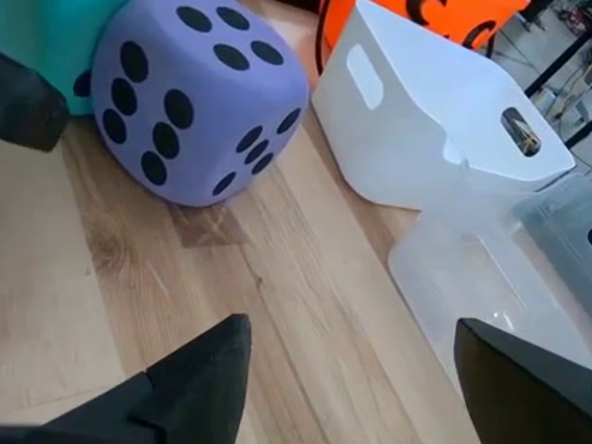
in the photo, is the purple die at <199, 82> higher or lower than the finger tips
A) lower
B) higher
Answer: B) higher
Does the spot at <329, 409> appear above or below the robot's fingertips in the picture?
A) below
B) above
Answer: A) below
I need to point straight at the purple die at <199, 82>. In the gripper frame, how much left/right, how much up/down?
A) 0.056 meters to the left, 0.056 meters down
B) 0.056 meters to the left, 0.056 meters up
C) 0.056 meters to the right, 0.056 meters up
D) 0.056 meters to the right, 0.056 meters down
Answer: B) 0.056 meters to the left, 0.056 meters up
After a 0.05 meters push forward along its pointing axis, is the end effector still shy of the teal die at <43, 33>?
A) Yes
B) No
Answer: A) Yes
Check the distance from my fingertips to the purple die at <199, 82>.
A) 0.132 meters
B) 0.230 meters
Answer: A) 0.132 meters
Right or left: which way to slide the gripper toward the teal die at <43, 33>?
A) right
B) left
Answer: B) left
